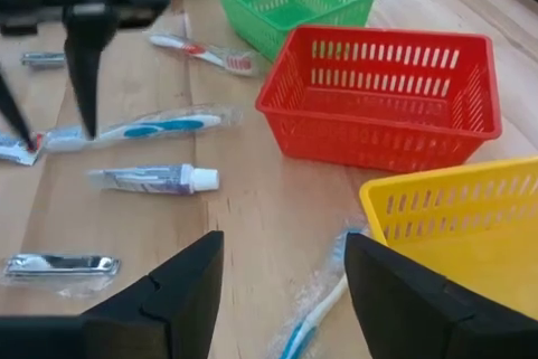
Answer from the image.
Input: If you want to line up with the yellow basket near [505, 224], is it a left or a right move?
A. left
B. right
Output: B
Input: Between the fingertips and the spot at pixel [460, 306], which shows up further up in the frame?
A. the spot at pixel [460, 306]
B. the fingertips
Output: B
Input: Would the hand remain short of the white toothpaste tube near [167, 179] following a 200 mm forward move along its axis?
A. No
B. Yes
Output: A
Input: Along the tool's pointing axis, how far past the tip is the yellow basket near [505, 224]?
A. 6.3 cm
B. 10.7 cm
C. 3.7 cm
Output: B
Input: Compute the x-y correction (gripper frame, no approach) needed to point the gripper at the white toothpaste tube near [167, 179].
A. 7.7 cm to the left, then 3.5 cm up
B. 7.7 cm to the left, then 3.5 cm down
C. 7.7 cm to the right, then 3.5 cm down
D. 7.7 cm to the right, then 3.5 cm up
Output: B
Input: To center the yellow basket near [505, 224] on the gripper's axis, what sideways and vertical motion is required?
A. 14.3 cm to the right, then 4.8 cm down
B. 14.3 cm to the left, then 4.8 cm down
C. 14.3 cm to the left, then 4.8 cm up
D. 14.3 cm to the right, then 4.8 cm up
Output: A
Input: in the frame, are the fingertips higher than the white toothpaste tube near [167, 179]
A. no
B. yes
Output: A
